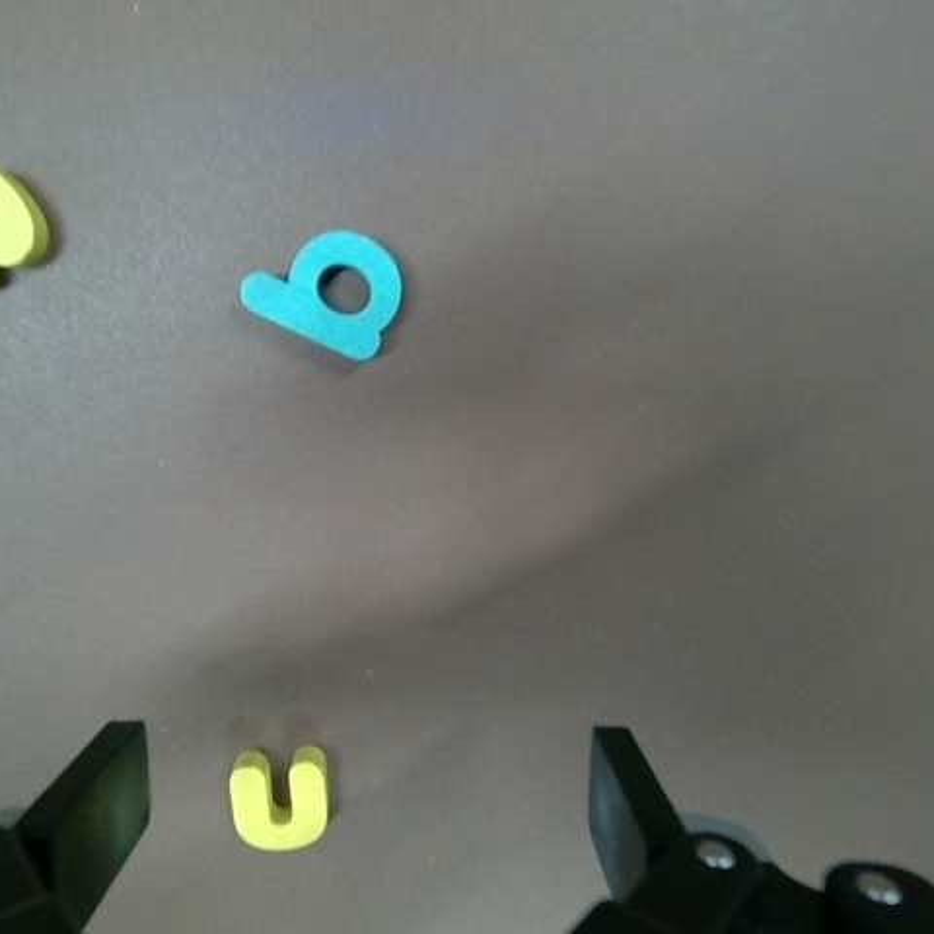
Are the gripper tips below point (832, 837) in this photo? No.
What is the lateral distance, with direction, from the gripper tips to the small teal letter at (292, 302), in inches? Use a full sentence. The TCP must translate sideways to align with the small teal letter at (292, 302), by 0.7 in to the left.
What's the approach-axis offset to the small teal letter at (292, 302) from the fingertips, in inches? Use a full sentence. The approach-axis offset between the TCP and the small teal letter at (292, 302) is 0.3 in.
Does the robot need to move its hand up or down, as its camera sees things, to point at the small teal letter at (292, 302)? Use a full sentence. Judging by the wrist camera, the tool tip reaches alignment with the small teal letter at (292, 302) by moving up.
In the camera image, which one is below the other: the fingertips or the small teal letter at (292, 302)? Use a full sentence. The fingertips appear below the small teal letter at (292, 302) in the camera image.
